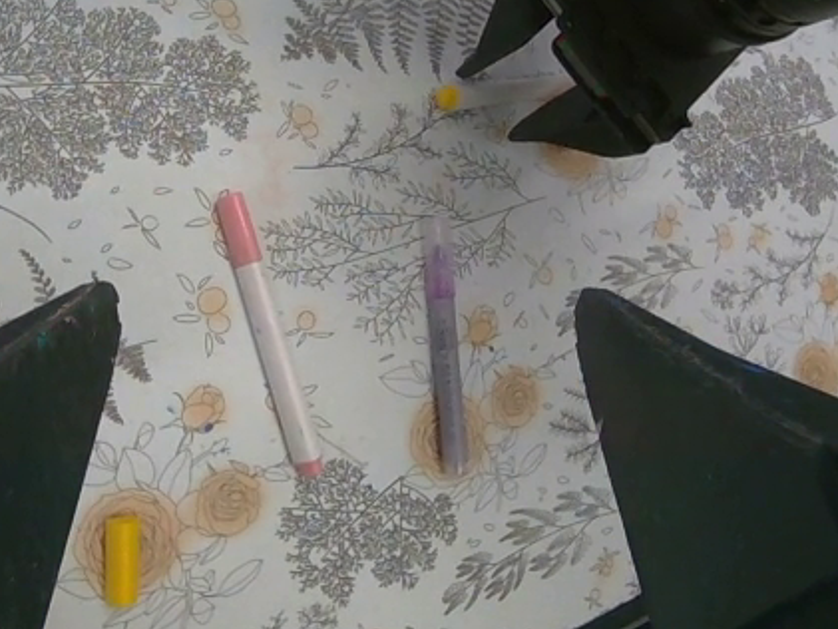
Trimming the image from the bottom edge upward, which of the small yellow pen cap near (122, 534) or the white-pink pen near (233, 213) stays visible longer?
The white-pink pen
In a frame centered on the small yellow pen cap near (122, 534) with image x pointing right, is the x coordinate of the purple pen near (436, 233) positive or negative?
Positive
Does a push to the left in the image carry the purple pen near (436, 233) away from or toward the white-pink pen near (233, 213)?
Toward
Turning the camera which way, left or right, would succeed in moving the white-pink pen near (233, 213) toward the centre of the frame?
Left
